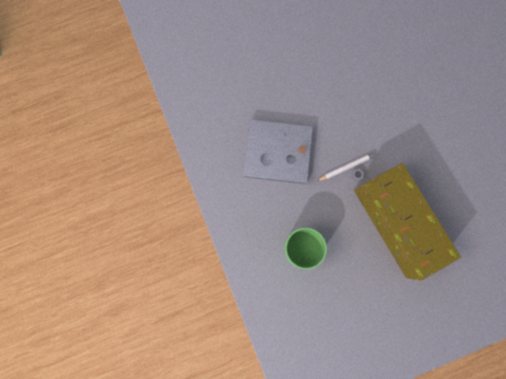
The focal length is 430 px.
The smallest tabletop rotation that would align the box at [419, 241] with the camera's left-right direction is 61 deg.
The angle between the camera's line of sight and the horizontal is 82 deg.
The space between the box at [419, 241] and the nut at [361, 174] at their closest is 0.010 meters.
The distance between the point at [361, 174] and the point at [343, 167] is 0.035 meters.
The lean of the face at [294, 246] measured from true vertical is 90 deg.
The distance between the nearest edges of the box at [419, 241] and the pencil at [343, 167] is 0.034 meters.
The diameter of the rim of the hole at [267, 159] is 0.024 meters.
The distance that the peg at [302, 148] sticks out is 0.011 meters.
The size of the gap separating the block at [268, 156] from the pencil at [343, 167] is 0.019 meters.
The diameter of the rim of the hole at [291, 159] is 0.018 meters.
